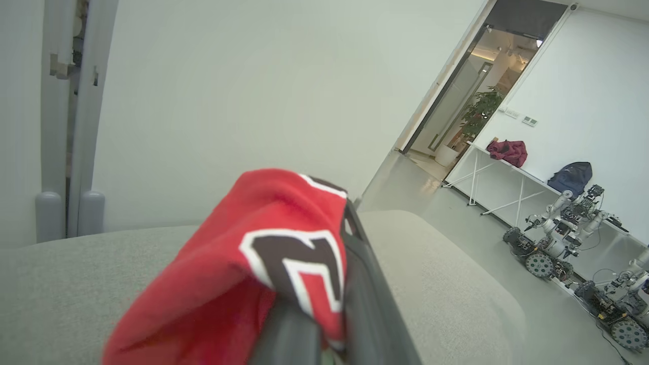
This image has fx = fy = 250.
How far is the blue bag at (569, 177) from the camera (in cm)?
251.4
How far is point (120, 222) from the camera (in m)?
0.60
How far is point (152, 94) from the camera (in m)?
0.48
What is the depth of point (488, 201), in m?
3.28
